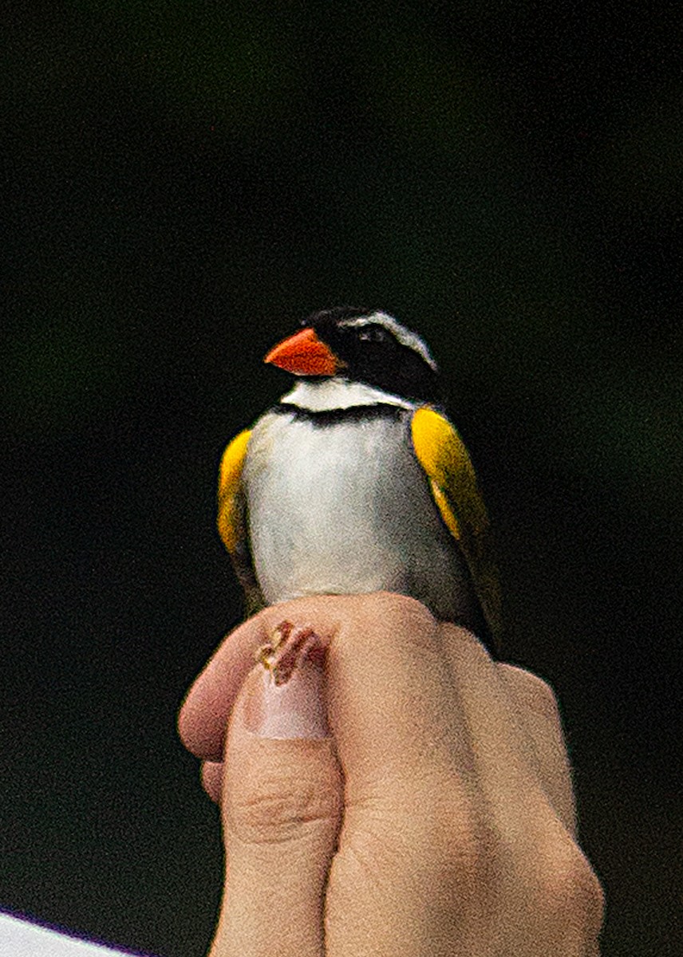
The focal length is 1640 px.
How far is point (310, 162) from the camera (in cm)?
37.5
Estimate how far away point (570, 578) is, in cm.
36.7
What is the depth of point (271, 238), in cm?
37.8
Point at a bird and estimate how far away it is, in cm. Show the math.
Position in the image: (358, 478)
Endpoints: (298, 329), (491, 647)
Apparent size = sqrt((491 - 298)^2 + (647 - 329)^2) = 372 px
Real size ≈ 6.9 cm
Depth = focal length * real size / apparent size = 1640 * 6.9 / 372 = 30.4 cm
